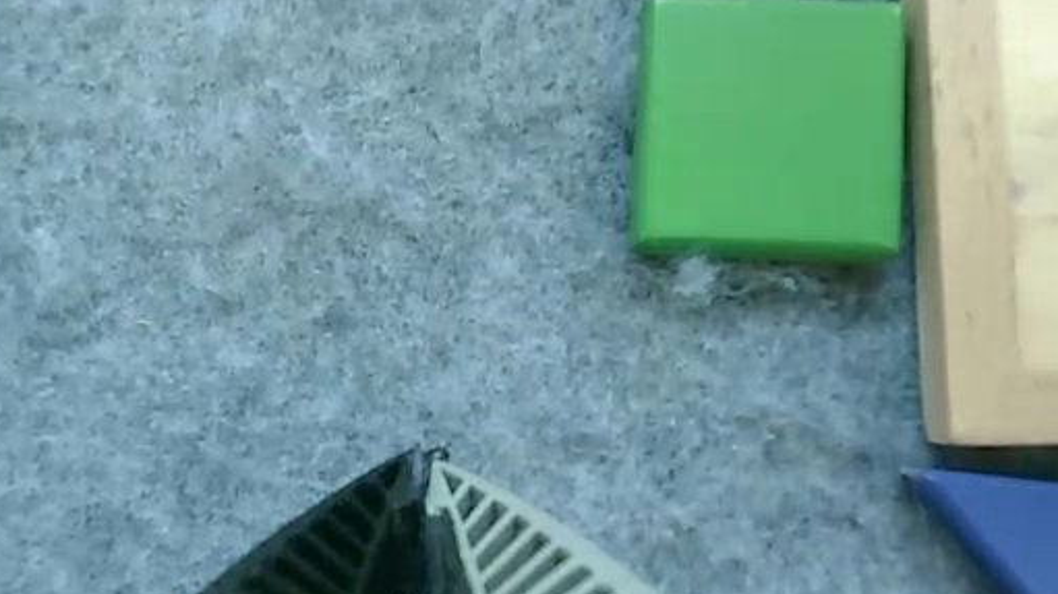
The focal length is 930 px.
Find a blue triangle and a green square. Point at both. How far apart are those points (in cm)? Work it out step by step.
Blue triangle: pixel (1048, 551), depth ~ 11.7 cm
Green square: pixel (769, 125), depth ~ 12.4 cm
Gap in the image plane ~ 6.4 cm
Depth gap = 12.4 - 11.7 = 0.7 cm
Straight-line distance = sqrt(gap in the image plane**2 + depth gap**2) = sqrt(6.4**2 + 0.7**2) = 6.4 cm
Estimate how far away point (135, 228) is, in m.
0.137
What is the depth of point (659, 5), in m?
0.126
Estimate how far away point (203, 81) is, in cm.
13.9
